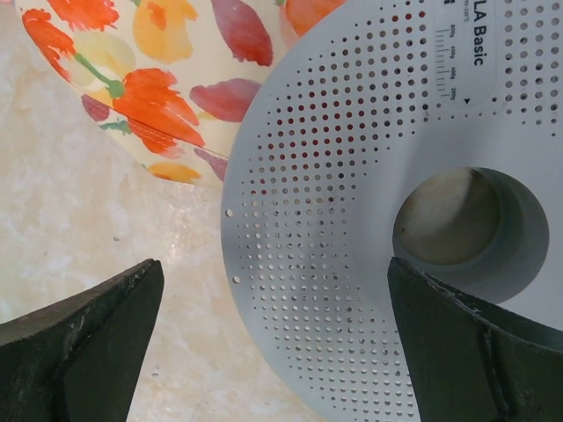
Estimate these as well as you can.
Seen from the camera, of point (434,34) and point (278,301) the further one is point (278,301).
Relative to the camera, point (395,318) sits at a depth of 149 mm.
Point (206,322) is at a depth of 251 mm.
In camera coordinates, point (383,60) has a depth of 138 mm.
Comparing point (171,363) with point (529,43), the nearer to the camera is point (529,43).
